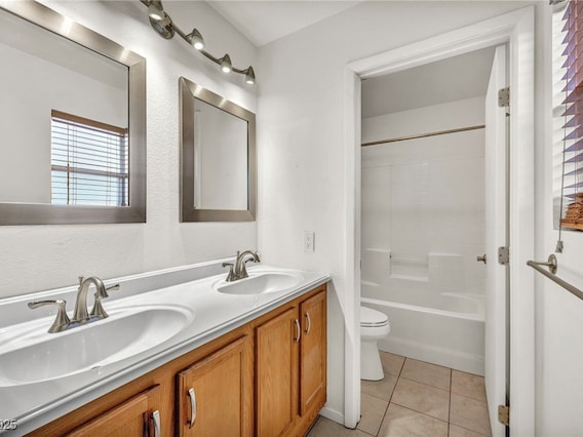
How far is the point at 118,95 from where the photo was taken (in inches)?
47.3

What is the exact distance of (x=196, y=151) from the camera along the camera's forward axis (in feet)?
5.09

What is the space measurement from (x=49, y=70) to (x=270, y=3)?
116 centimetres

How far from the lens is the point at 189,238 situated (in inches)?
59.4

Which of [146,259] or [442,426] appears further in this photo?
[442,426]

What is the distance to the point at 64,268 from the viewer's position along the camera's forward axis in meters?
1.04

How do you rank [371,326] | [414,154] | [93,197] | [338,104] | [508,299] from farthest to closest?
1. [414,154]
2. [371,326]
3. [338,104]
4. [508,299]
5. [93,197]

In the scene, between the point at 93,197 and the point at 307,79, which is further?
the point at 307,79

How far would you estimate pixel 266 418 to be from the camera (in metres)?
1.14

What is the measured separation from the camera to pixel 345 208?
5.24 ft

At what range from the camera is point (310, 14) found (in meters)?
1.66

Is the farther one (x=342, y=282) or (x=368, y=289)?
(x=368, y=289)

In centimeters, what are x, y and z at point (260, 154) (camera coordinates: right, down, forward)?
(-22, -44, 195)

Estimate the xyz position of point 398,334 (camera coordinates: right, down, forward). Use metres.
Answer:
(0.92, 1.00, 2.43)

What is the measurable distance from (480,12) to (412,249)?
2.05 metres

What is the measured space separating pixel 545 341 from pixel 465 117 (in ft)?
6.83

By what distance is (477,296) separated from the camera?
2509 mm

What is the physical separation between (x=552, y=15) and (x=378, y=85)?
1334mm

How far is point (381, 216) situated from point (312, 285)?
6.02 feet

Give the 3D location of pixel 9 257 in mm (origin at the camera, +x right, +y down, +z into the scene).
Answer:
(-928, 130, 916)

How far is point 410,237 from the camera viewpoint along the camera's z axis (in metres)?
2.88

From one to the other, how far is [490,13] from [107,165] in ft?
5.85

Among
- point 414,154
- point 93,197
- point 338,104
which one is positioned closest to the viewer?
point 93,197
